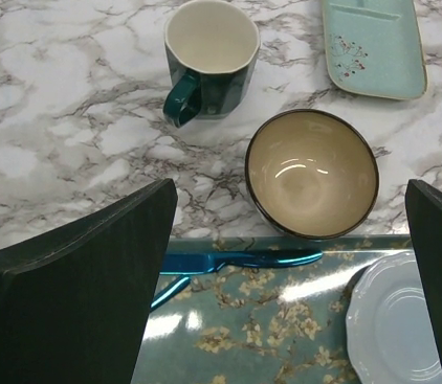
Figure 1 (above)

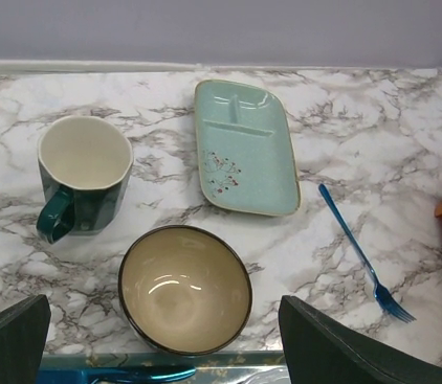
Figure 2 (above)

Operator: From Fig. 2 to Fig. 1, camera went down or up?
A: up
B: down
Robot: B
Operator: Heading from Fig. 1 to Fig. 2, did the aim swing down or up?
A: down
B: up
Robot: B
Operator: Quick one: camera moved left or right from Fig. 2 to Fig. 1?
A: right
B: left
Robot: B
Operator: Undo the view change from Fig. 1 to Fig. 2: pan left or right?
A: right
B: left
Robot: B
